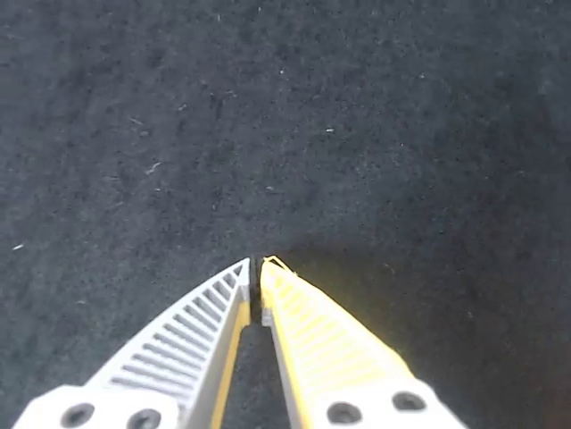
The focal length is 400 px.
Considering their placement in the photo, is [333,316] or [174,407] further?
[333,316]

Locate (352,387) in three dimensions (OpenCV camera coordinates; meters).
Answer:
(0.015, 0.034, 0.079)

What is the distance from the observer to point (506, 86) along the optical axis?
14.8cm

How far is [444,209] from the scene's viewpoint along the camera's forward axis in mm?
145

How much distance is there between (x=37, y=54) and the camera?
0.466 ft

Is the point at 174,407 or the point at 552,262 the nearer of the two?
the point at 174,407

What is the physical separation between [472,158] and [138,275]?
12.5 cm

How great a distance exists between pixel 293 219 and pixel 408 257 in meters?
0.043

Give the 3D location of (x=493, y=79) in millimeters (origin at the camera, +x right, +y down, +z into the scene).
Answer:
(79, -47, 148)

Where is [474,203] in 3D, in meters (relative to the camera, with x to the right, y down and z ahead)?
(0.071, -0.002, 0.146)

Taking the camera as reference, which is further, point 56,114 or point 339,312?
point 56,114

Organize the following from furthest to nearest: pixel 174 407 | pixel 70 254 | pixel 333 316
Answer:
pixel 70 254
pixel 333 316
pixel 174 407

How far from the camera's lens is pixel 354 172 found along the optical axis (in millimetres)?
145

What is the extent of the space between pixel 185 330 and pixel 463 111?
12.1cm

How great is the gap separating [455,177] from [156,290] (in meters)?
0.113

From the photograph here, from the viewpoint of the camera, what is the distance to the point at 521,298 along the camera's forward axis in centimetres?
14.6

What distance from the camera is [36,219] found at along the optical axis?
0.461 feet

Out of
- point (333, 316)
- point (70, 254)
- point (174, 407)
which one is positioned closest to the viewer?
point (174, 407)

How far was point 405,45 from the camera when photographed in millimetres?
147

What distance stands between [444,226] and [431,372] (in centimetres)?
5.1

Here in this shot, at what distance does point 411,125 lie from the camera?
0.146 meters

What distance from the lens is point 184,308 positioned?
104mm

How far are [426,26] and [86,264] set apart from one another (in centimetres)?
14.7
